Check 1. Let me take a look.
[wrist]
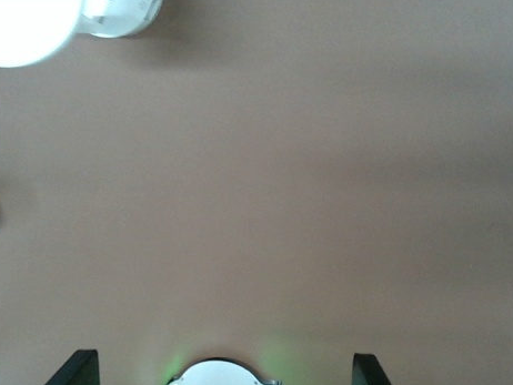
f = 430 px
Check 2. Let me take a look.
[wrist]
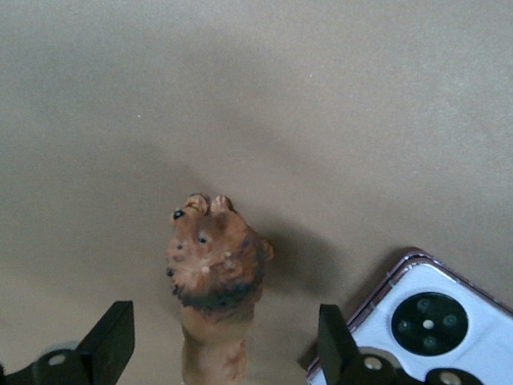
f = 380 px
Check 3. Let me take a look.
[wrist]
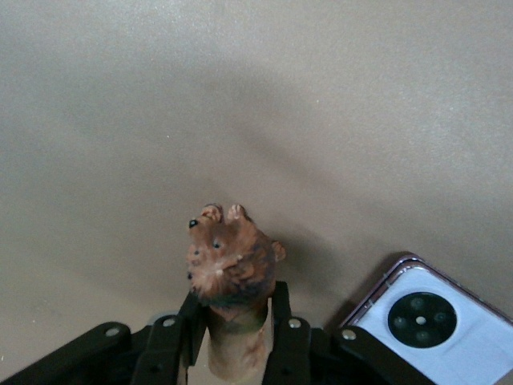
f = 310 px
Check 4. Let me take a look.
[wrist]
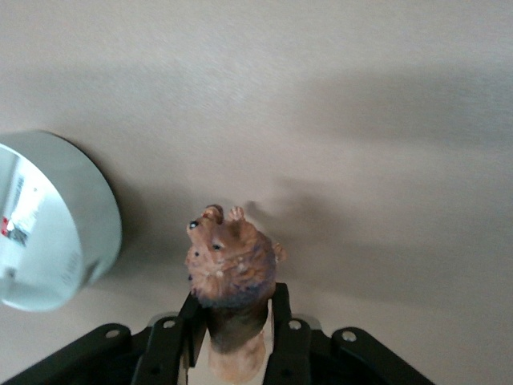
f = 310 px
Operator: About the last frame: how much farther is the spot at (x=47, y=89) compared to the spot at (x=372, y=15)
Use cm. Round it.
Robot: About 5 centimetres
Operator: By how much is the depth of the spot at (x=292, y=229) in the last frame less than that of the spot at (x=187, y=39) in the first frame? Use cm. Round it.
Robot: 34 centimetres
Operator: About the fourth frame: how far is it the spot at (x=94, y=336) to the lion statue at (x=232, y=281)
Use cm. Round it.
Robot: About 5 centimetres
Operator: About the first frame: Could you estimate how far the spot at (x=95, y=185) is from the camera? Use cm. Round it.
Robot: About 60 centimetres
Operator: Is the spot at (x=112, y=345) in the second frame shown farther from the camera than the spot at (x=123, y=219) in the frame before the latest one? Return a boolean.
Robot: False
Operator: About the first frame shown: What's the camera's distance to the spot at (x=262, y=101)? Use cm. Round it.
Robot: About 54 centimetres
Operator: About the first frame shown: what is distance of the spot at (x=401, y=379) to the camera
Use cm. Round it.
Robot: About 70 centimetres
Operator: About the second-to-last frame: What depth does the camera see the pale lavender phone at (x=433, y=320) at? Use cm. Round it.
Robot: About 15 centimetres
